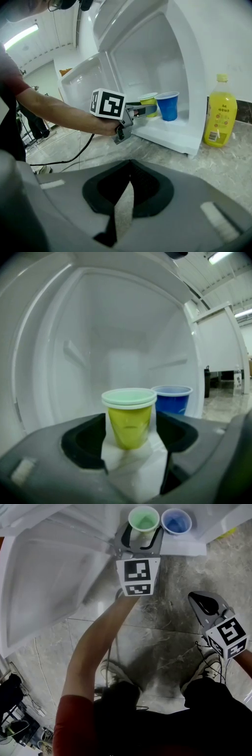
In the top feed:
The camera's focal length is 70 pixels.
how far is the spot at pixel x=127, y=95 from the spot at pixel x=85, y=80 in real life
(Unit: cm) ~23.7 cm
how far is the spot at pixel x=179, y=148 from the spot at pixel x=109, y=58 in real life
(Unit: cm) ~41.1 cm
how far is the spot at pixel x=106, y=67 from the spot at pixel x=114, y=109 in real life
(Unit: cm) ~22.7 cm
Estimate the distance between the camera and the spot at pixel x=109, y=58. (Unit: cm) ~24.0 cm
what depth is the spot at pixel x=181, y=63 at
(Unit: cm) ~18.3 cm
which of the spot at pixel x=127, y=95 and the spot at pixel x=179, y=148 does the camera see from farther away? The spot at pixel x=127, y=95
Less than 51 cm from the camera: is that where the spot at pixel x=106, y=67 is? Yep
